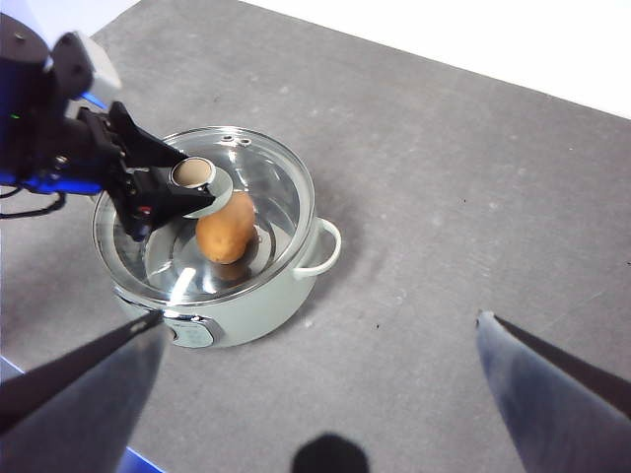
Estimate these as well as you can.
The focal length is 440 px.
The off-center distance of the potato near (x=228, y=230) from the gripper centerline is 4.3 inches to the left.
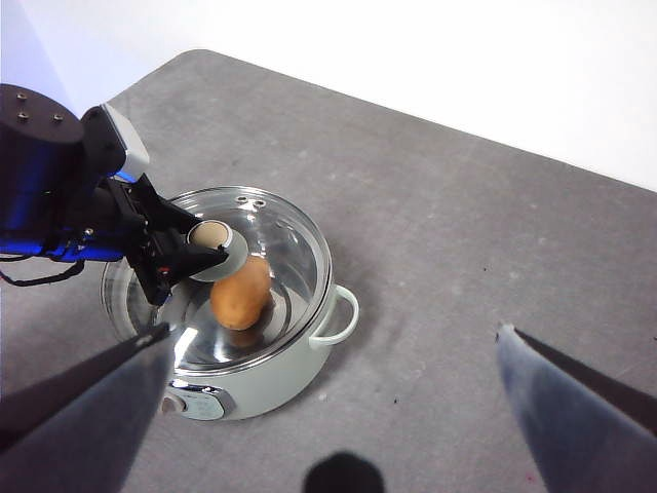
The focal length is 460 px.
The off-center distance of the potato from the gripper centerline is 4.2 inches to the left.
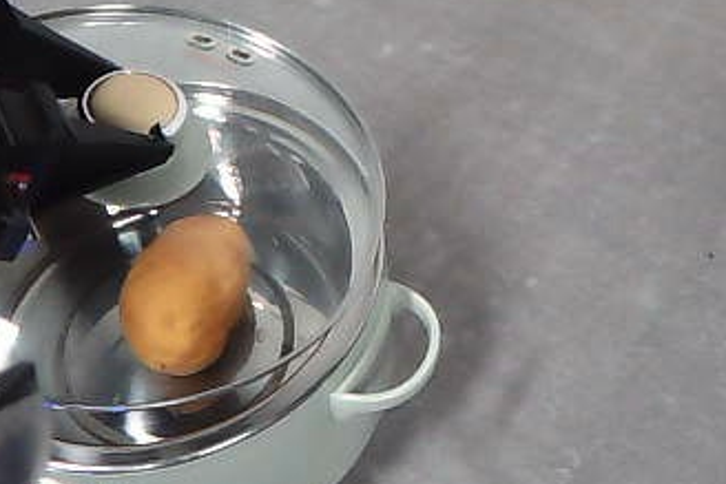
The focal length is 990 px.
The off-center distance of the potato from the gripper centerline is 4.3 inches to the left.
